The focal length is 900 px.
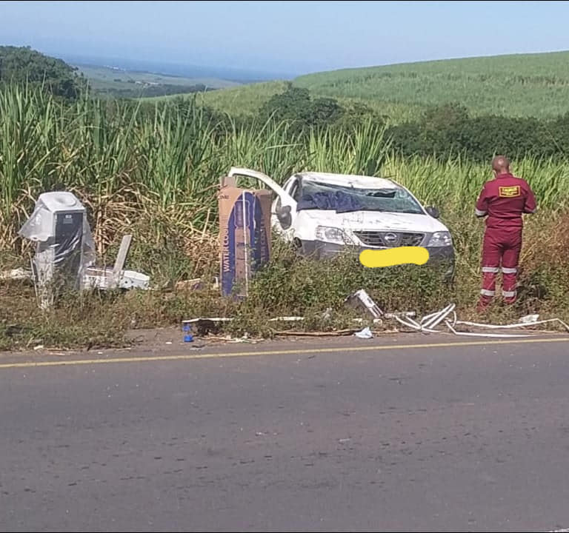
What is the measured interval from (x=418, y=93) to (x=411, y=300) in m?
45.6

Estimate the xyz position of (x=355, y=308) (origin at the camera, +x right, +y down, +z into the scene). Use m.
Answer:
(0.78, 0.45, 9.78)

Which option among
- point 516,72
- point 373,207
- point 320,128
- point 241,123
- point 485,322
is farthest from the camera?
point 516,72

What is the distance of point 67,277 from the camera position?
9266mm

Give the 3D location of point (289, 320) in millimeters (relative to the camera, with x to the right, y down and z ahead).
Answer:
(49, 542, 9094)

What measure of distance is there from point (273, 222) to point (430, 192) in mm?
6020

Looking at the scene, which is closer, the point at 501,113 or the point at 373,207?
the point at 373,207

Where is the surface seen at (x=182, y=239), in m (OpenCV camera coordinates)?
(-1.35, -0.36, 11.95)

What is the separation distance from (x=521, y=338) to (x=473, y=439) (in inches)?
138

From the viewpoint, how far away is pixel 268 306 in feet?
31.2

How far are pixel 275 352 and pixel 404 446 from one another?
2.55 m

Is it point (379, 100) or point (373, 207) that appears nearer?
point (373, 207)

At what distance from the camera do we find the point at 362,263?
1038cm

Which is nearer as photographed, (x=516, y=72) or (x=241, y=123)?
(x=241, y=123)

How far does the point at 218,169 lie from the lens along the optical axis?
1316 cm

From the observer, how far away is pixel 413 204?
41.5 feet

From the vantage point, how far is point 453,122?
103ft

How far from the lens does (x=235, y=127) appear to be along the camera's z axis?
15273 millimetres

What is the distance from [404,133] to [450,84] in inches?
1122

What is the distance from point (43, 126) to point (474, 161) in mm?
16310

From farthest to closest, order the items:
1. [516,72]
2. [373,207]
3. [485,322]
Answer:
[516,72] > [373,207] > [485,322]

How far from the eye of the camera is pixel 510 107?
46.0 meters

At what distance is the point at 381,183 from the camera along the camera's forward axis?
13.2m
